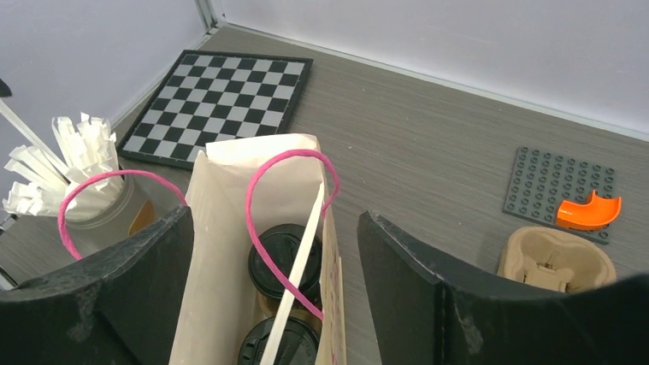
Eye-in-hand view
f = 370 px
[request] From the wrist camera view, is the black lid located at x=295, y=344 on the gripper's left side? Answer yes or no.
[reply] no
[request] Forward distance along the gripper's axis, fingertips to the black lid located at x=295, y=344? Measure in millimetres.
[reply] The black lid located at x=295, y=344: 19 millimetres.
